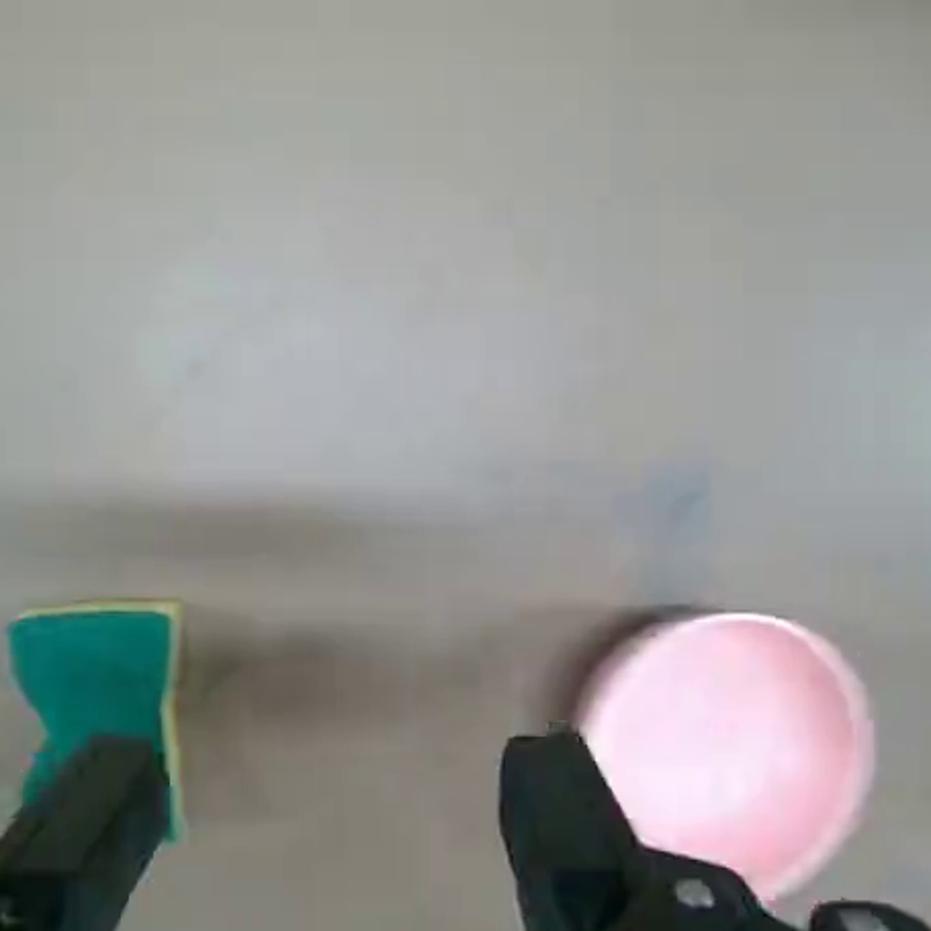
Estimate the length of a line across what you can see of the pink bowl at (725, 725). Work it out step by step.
True size ≈ 13.0 cm
Edges: (594, 674), (863, 801)
Apparent size = √((863 - 594)² + (801 - 674)²) = 297 px
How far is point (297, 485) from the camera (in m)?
0.369
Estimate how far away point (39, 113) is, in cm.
34.1
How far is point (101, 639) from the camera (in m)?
0.350
